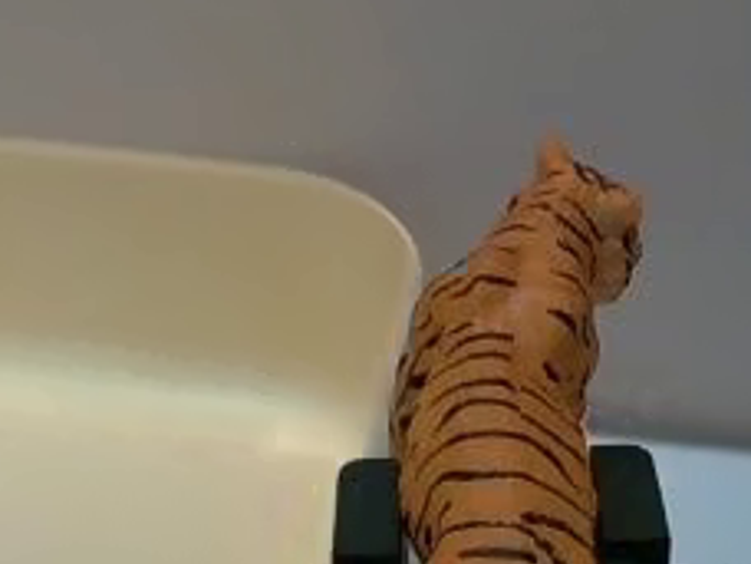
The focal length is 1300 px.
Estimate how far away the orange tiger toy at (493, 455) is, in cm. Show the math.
Actual size: about 2.5 cm
Edge pixels: (391, 449), (592, 461)
Size in the image = sqrt((592 - 391)^2 + (461 - 449)^2) = 201 px
Depth = focal length * actual size / size in the image = 1300 * 2.5 / 201 = 16.2 cm
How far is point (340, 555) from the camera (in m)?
0.156
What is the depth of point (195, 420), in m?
0.393
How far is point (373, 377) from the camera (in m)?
0.380
